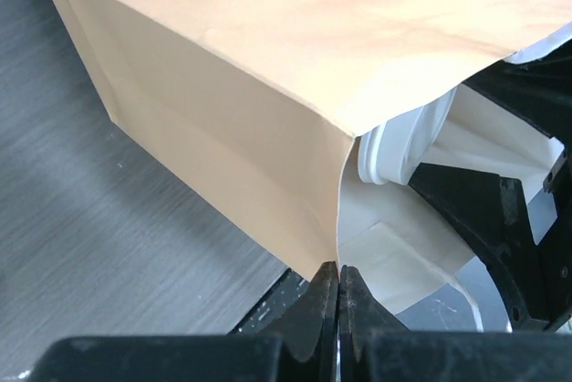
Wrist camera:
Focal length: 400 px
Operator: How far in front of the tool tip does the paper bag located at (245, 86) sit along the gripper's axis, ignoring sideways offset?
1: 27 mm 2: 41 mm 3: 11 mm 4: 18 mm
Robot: 2
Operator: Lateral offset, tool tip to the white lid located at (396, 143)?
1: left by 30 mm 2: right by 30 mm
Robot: 2
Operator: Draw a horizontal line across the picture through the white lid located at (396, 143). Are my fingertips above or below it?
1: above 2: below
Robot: 2
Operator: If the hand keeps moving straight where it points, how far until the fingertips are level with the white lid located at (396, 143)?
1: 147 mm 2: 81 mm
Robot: 2
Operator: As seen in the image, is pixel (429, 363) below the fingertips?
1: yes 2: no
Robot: 1
